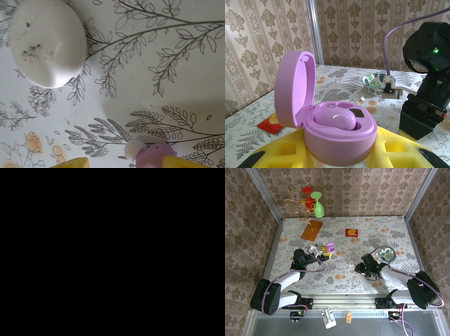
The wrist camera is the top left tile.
[request] alignment move for the white pebble-shaped case at x=49, y=41?
[reply] left 3.7 centimeters, up 4.7 centimeters
[request] Question for the scene: gripper goes 2.1 centimeters ahead in its facing direction — is the white pebble-shaped case at x=49, y=41 still beyond it?
[reply] yes
